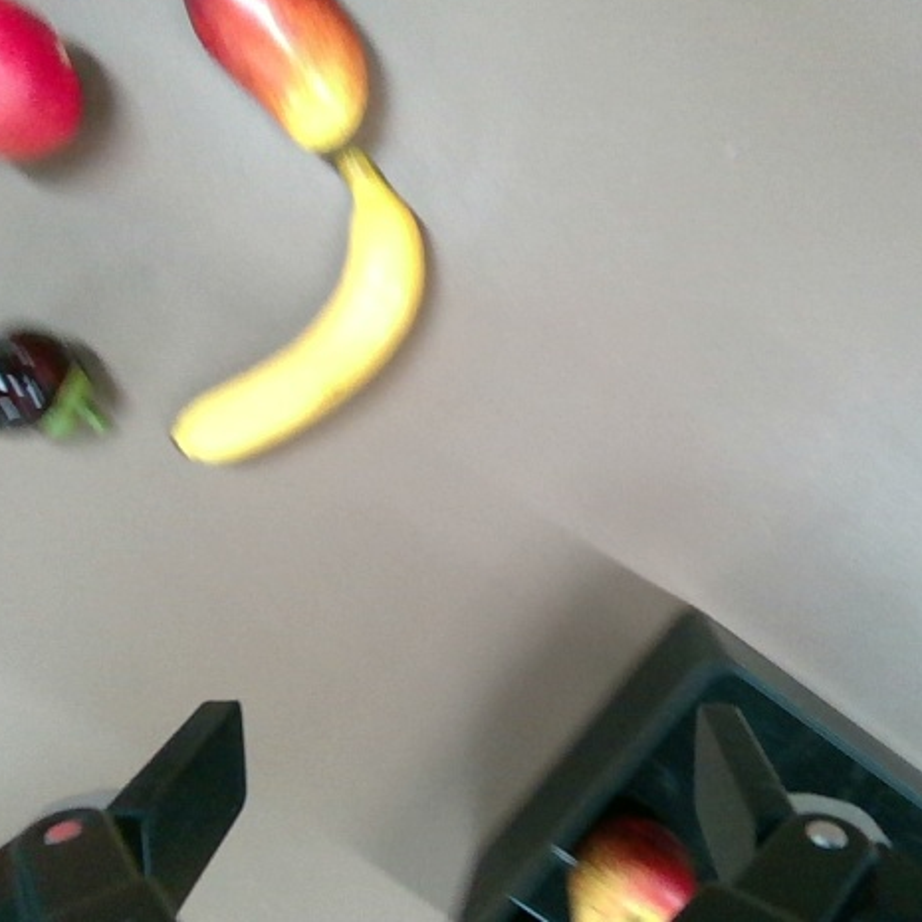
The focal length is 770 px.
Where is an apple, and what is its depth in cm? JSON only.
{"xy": [633, 873], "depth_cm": 40.7}
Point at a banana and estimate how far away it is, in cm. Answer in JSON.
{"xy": [359, 328], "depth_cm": 39.7}
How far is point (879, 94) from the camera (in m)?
0.40
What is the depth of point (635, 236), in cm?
41.8
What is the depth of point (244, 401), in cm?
41.1
